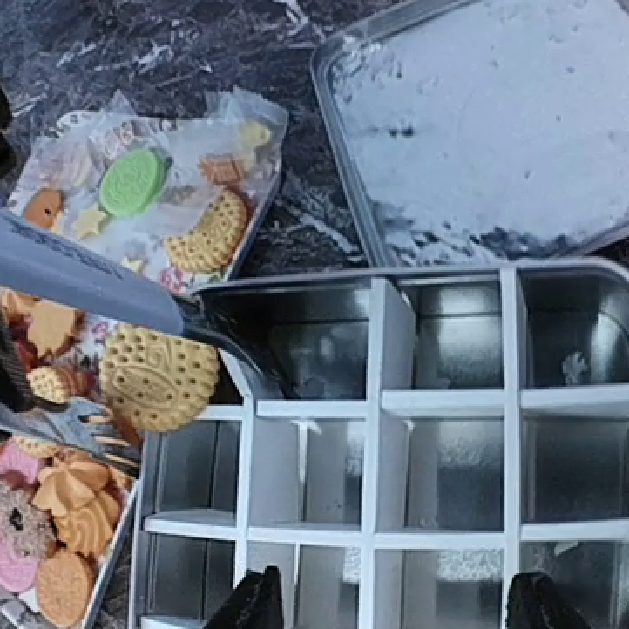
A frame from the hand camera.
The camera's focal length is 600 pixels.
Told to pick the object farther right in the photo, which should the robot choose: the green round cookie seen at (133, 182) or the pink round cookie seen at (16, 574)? the green round cookie
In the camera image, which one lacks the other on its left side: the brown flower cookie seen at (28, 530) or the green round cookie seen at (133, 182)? the brown flower cookie
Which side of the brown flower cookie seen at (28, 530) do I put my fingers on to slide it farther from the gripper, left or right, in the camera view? right
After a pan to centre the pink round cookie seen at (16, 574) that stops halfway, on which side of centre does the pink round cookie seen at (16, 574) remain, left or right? left
